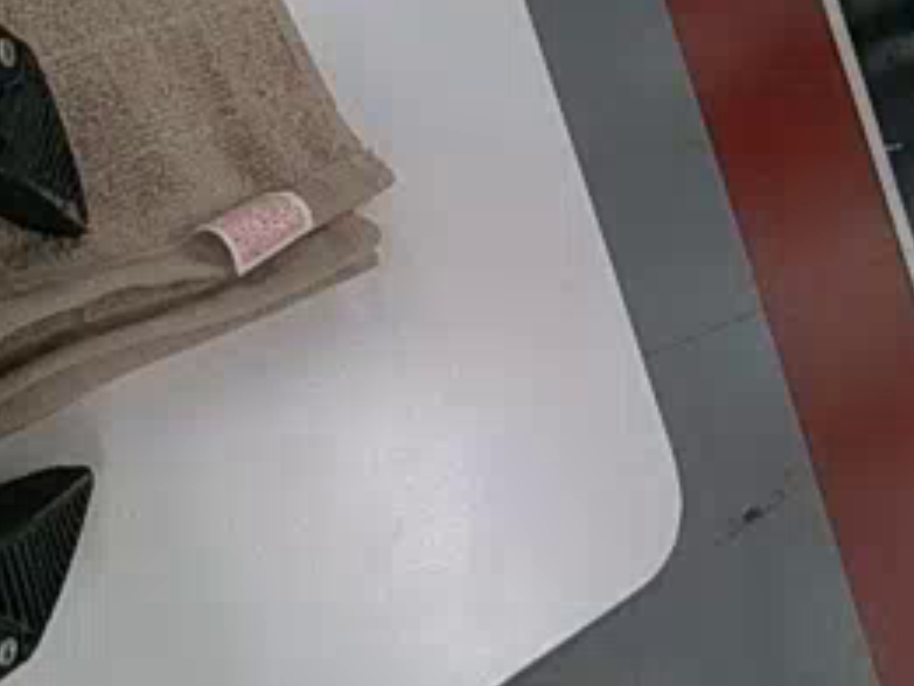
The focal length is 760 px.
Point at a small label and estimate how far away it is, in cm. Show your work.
Location: (271, 222)
Endpoints: (247, 204), (280, 253)
Apparent size = √((280 - 247)² + (253 - 204)²) = 59 px
Physical size ≈ 1.7 cm
Depth = focal length × physical size / apparent size = 760 × 1.7 / 59 = 21.9 cm
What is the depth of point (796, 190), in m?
2.040
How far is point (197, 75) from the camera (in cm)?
23.3
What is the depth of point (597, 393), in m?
0.308
